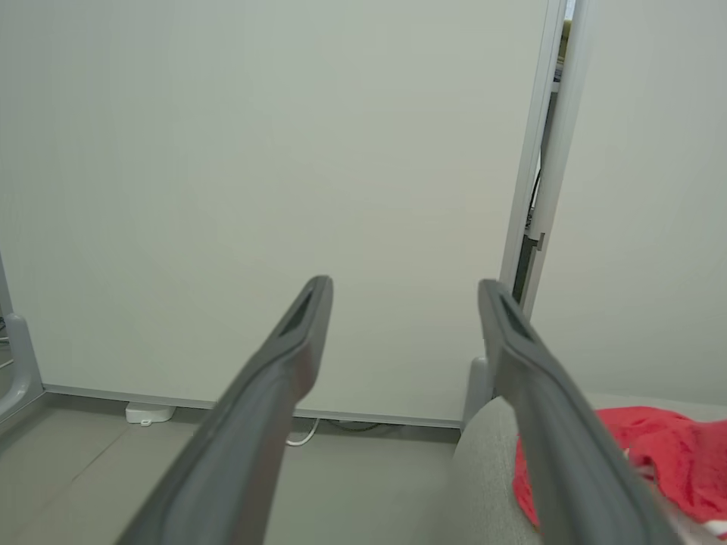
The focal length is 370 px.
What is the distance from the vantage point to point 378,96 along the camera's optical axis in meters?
0.60

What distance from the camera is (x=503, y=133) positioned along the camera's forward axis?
58.9cm

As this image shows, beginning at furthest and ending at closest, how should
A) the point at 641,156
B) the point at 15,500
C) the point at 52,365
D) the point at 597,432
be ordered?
the point at 52,365 → the point at 15,500 → the point at 641,156 → the point at 597,432

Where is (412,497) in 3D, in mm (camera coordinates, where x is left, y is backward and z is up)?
(-92, -700, -433)

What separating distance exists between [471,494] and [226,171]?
60.9cm

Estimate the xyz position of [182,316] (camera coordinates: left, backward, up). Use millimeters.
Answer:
(352, -768, -85)

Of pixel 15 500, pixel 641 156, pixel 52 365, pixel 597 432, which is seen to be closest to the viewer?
pixel 597 432

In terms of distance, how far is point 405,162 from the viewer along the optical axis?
625mm

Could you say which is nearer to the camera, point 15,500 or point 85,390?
point 15,500

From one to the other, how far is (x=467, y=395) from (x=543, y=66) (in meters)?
0.63

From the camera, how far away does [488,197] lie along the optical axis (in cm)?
62.6

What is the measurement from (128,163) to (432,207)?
0.53 meters

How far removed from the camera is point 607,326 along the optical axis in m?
0.67

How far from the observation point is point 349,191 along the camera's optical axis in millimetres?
651

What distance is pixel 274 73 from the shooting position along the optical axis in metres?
0.60

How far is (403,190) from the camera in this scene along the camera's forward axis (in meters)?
0.64

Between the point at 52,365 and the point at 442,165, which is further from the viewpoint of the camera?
the point at 52,365

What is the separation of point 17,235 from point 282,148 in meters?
0.55

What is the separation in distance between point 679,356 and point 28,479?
127.8 cm

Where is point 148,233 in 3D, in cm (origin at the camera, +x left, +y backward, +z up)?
(39.2, -71.9, 7.1)

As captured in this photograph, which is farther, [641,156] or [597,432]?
[641,156]

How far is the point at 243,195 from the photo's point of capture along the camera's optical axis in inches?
26.61

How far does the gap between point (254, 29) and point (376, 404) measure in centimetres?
71.8
